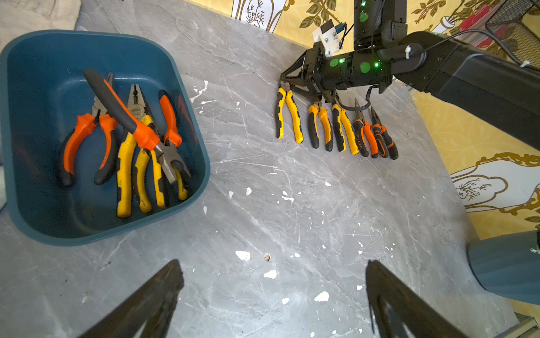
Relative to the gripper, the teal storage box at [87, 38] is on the left.
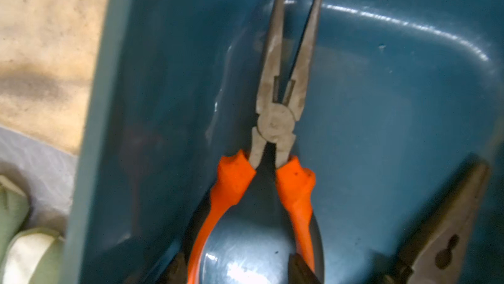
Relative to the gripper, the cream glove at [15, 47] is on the left.
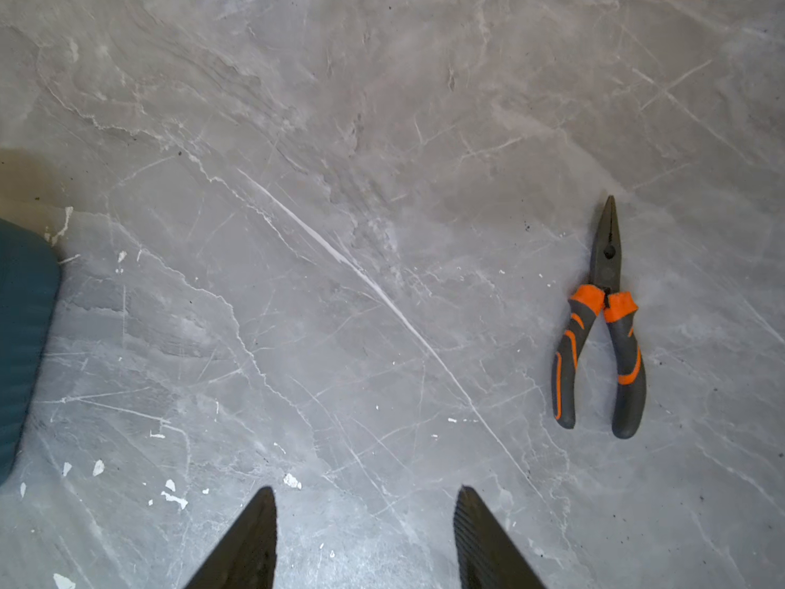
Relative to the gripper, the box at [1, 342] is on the left.
